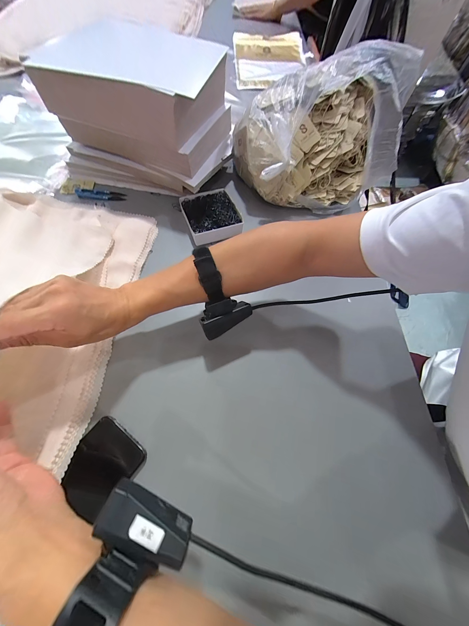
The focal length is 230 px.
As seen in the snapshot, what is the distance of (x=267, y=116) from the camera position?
0.418m

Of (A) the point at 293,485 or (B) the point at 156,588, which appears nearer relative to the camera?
(B) the point at 156,588

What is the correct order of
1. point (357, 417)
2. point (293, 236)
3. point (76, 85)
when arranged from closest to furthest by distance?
point (293, 236), point (357, 417), point (76, 85)

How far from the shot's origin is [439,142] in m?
1.453

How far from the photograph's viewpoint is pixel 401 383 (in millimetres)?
337

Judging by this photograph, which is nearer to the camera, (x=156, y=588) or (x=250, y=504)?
(x=156, y=588)

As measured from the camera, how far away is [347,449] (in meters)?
0.293

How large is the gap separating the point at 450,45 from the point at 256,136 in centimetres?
199.0

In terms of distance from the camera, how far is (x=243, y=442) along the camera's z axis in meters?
0.296

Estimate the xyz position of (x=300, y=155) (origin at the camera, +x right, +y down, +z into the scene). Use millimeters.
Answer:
(126, -301, 433)

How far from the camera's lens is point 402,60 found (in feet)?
1.167

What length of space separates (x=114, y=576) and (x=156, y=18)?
1.562 metres

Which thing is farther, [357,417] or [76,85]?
[76,85]

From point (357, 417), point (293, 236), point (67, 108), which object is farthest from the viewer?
point (67, 108)

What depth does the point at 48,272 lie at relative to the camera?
1.107ft

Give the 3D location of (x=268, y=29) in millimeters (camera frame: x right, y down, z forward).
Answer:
(152, -1275, 1019)

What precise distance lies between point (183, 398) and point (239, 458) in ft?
0.345

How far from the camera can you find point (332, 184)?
1.519 ft

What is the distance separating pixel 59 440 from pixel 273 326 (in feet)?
1.037

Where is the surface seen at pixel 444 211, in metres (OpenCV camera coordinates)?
(0.181, -0.087, 0.195)

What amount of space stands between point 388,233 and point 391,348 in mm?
228

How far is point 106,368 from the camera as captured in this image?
0.328m

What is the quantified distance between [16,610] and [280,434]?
25.4cm
